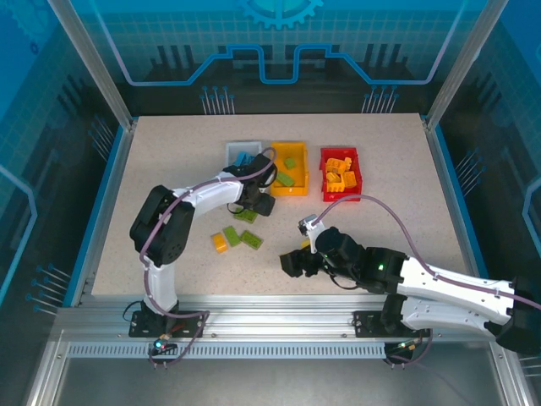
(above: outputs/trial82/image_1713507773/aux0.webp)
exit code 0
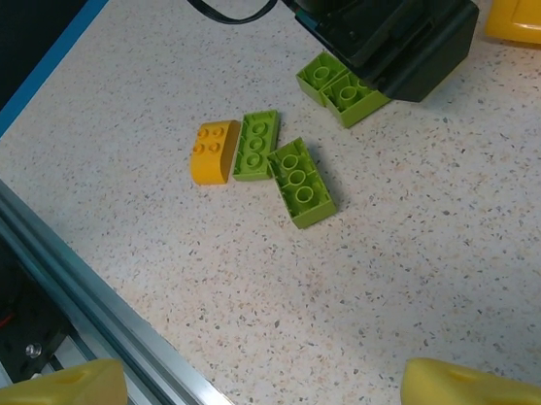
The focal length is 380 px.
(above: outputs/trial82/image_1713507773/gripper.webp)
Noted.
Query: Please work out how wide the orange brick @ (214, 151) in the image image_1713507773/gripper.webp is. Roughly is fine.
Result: 36 millimeters
